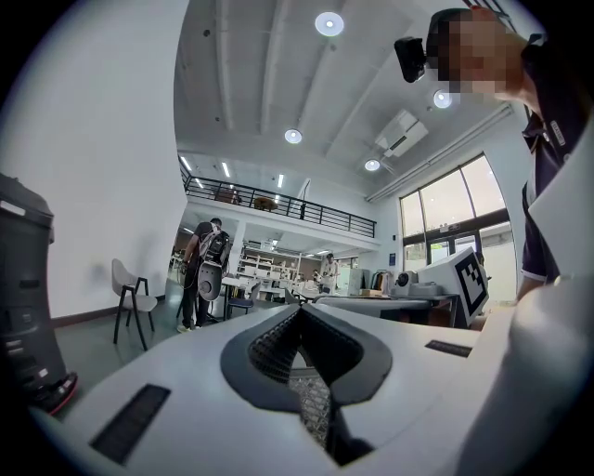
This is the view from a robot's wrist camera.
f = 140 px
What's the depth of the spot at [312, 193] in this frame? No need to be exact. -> around 560 centimeters
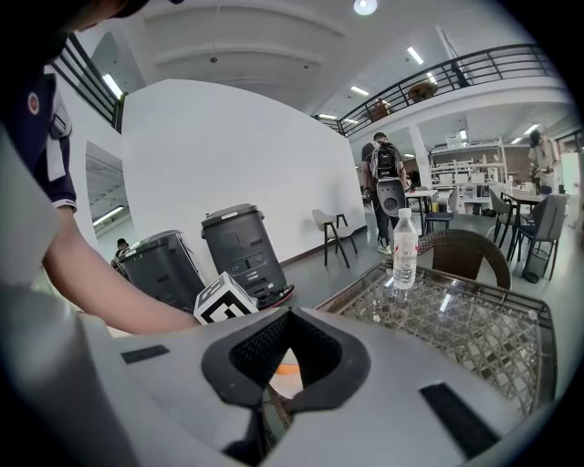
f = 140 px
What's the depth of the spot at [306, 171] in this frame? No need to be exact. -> around 207 centimeters
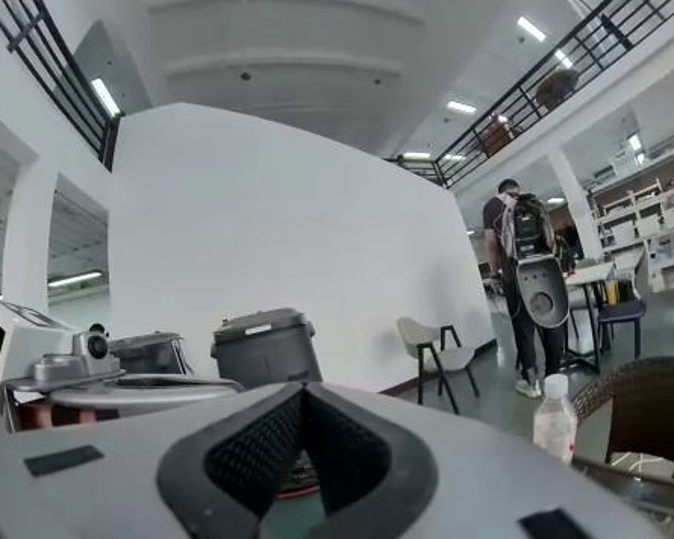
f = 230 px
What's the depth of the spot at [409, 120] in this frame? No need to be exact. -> around 537 centimeters
